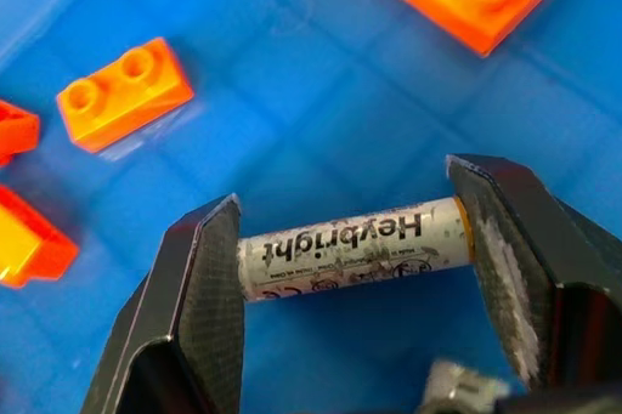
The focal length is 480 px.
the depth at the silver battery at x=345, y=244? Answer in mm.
roughly 96 millimeters
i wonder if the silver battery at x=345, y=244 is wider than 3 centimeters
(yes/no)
no
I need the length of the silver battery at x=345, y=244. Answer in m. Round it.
roughly 0.05 meters
